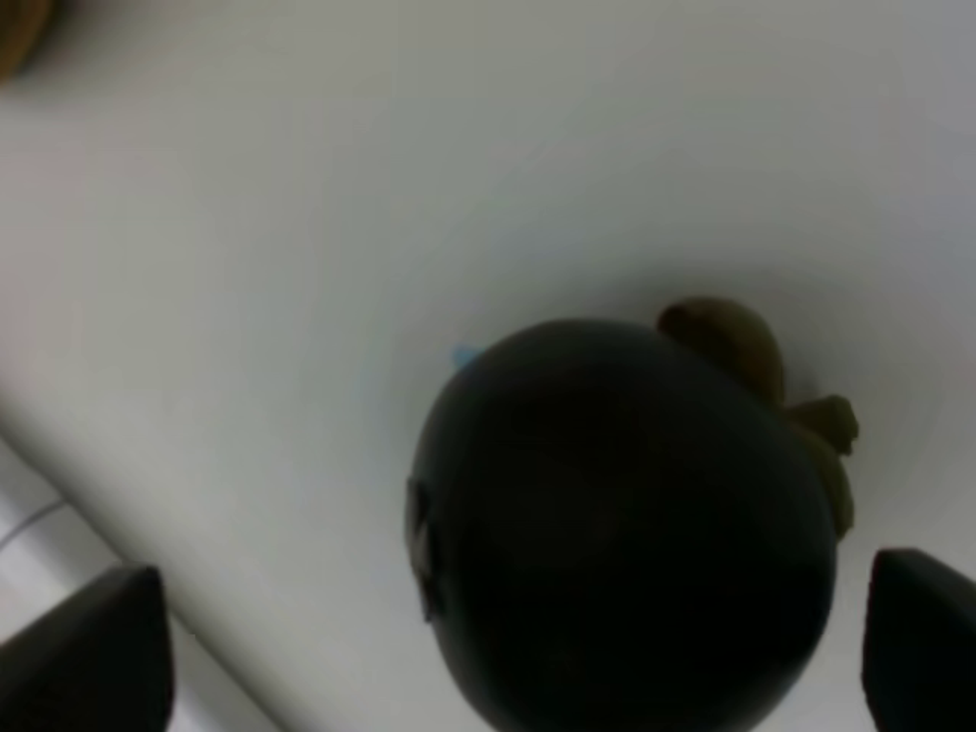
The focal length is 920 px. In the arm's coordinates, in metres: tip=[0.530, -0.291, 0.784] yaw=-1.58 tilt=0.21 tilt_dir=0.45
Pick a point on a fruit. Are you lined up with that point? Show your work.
Fruit: pixel (626, 566)
Spot straight below the gripper: (523, 608)
Offset right in the picture ≈ 0.013 m
Offset up in the picture ≈ 0.009 m
Picture right, in the arm's axes = (cos(yaw), sin(yaw)) = (cos(-1.58), sin(-1.58)) = (-0.009, -1.000)
Picture up, in the arm's axes = (-sin(yaw), cos(yaw)) = (1.000, -0.009)
Move = offset right × picture right + offset up × picture up = 0.013 × (-0.009, -1.000) + 0.009 × (1.000, -0.009) = (0.009, -0.013) m
New position = tip + move = (0.530, -0.291) + (0.009, -0.013) = (0.539, -0.304) m
Length of the move = √(0.009² + (-0.013)²) = 0.016 m
Lined up (within 0.02 m)? 0.016 < 0.02, so yes
